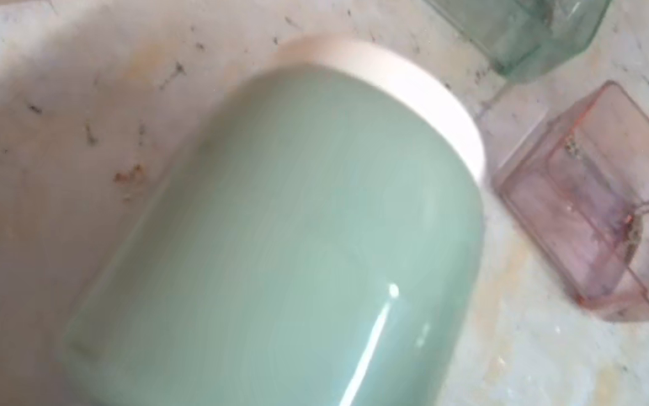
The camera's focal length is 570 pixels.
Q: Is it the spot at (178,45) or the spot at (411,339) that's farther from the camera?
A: The spot at (178,45)
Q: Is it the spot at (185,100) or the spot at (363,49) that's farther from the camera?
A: The spot at (185,100)
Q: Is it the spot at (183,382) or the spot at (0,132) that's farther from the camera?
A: The spot at (0,132)
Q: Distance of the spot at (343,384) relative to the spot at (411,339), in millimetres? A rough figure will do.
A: Approx. 13mm
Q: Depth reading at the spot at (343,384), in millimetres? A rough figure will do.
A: Approx. 78mm
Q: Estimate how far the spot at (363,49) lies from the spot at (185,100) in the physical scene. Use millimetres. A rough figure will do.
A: Approx. 85mm
